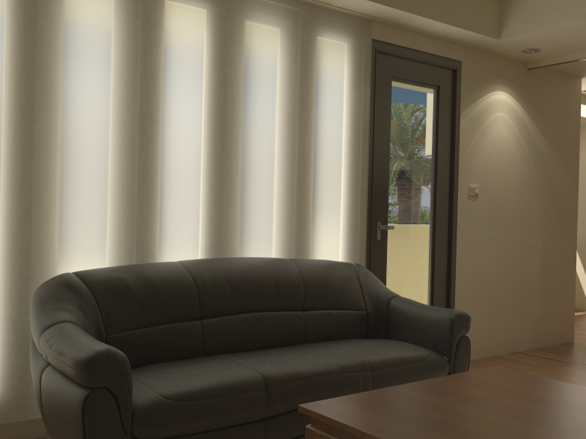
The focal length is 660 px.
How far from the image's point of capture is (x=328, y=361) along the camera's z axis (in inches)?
131

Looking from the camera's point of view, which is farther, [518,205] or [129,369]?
[518,205]

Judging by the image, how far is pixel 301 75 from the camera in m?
4.38

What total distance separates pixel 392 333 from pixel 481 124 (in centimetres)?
227

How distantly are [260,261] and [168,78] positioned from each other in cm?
118

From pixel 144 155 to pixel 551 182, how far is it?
13.3 feet

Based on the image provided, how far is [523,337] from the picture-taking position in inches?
234

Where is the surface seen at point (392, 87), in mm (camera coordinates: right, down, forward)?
(751, -999, 4979)

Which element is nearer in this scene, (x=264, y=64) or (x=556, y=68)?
(x=264, y=64)

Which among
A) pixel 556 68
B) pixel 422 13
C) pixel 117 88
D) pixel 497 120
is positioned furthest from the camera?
pixel 556 68

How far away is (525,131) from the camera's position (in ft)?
19.3

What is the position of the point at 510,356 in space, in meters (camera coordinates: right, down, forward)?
(1.89, 1.19, 5.70)

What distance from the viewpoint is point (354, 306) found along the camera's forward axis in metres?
4.13

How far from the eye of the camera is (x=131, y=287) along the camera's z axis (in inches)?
131

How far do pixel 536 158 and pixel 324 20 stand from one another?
265 centimetres

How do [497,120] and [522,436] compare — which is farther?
[497,120]

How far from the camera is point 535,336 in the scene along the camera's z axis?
6.06 metres

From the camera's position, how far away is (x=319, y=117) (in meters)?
4.48

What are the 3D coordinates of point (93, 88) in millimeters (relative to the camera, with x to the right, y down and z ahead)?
(-1059, -695, 3571)

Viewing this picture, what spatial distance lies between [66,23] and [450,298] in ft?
11.5

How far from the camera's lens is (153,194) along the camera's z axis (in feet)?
12.4

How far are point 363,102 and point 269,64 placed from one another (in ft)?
2.68

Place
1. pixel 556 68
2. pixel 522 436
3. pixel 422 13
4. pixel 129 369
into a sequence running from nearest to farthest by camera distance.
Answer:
pixel 522 436 < pixel 129 369 < pixel 422 13 < pixel 556 68
